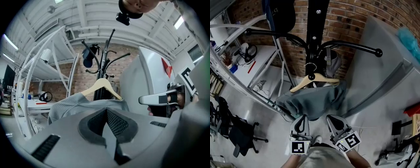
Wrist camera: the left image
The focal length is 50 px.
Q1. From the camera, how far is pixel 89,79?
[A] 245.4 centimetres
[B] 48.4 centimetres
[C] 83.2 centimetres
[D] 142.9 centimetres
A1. C

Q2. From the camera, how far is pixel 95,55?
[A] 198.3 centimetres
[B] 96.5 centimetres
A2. B

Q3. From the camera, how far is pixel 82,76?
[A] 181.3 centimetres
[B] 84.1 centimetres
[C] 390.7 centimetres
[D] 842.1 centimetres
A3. B

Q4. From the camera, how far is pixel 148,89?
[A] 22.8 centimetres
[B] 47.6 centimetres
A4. A

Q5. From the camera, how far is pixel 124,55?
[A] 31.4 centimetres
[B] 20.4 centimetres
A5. A

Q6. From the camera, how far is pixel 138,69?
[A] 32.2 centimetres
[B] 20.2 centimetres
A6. A

